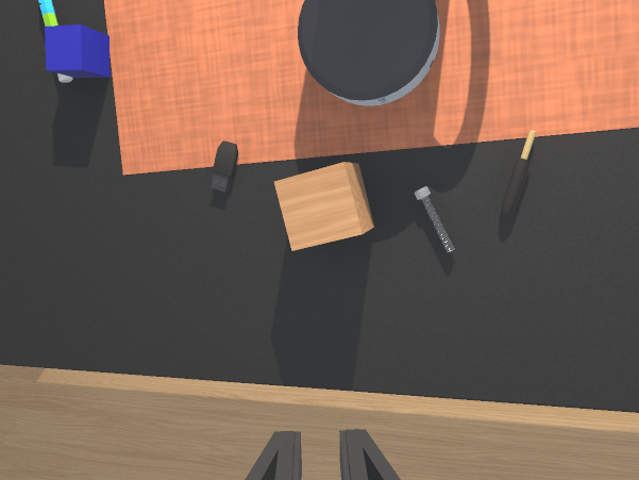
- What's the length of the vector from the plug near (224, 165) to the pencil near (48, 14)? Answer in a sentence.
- It comes to 18.3 cm.
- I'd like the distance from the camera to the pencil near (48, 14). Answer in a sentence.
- The pencil near (48, 14) sits about 39.1 cm away.
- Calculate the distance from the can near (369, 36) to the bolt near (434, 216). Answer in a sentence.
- I get 11.8 cm.
